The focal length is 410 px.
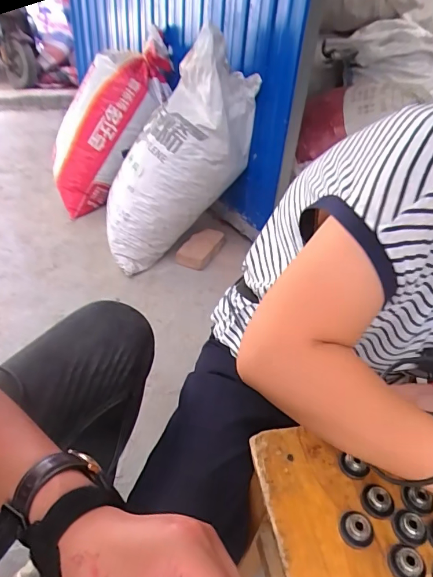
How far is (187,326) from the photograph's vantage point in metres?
1.27

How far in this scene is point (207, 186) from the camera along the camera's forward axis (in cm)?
137.3

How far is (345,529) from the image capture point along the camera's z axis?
0.40m

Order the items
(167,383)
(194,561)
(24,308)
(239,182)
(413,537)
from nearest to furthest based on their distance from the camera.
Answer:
(194,561) → (413,537) → (167,383) → (24,308) → (239,182)

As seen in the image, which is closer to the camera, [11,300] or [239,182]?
[11,300]

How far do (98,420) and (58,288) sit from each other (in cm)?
95.5

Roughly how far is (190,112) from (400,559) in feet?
4.13

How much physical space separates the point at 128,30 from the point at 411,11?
1254 millimetres

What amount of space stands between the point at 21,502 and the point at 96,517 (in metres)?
0.06

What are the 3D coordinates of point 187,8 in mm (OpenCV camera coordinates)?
(-99, -965, 1402)

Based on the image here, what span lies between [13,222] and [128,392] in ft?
4.53

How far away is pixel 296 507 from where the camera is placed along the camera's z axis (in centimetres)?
41.6

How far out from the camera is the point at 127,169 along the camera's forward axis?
1.41 meters

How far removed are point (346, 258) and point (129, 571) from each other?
0.29 m

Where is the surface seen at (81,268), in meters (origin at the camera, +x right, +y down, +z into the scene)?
(-0.484, -0.072, 1.464)

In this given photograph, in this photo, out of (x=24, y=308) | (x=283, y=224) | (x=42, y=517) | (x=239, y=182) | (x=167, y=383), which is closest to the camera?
(x=42, y=517)

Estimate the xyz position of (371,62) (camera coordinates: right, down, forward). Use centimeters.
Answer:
(59.9, -87.4, 157.1)

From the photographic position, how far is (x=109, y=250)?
146.8 centimetres

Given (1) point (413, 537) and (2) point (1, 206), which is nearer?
(1) point (413, 537)

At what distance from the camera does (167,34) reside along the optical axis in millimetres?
1581

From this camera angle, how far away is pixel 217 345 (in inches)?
27.19

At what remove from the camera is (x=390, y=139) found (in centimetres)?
41.9

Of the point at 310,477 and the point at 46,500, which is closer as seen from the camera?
the point at 46,500
